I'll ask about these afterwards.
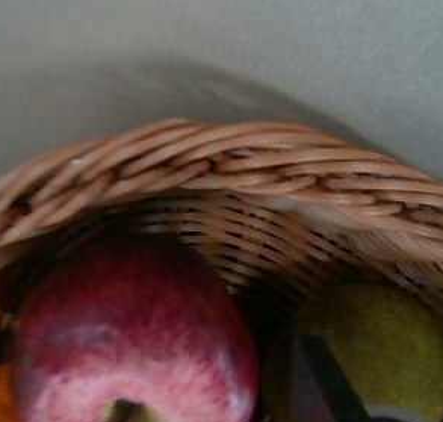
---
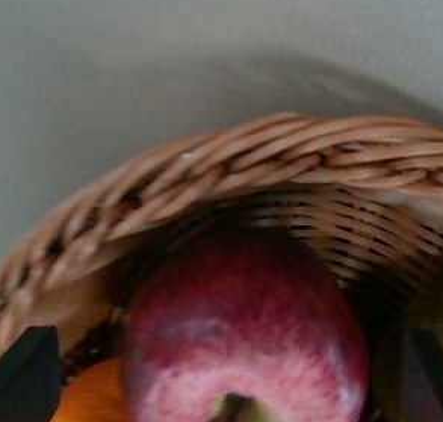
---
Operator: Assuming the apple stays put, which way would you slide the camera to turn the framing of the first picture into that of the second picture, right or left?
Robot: Left.
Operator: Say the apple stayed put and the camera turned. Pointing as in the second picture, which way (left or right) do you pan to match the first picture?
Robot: Right.
